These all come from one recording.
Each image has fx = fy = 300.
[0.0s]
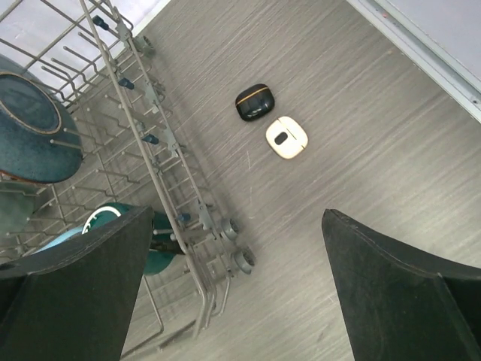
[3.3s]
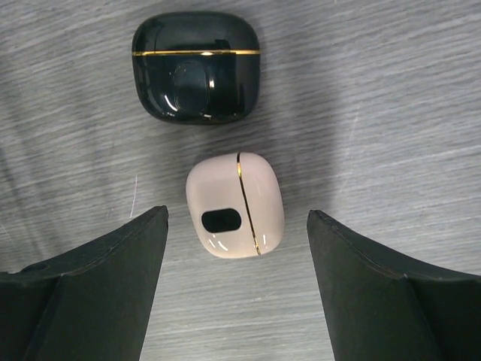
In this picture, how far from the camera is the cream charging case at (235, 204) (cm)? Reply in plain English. The image puts the cream charging case at (235, 204) at a depth of 13.6 centimeters.
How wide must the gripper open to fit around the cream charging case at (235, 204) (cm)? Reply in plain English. Side to side, the width of the cream charging case at (235, 204) is about 4.4 centimeters.
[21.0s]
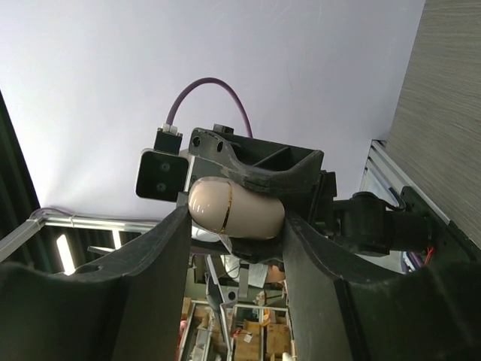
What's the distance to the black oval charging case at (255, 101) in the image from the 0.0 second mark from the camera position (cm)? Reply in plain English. The scene depth at the black oval charging case at (255, 101) in the image from the 0.0 second mark is 39.5 centimeters.
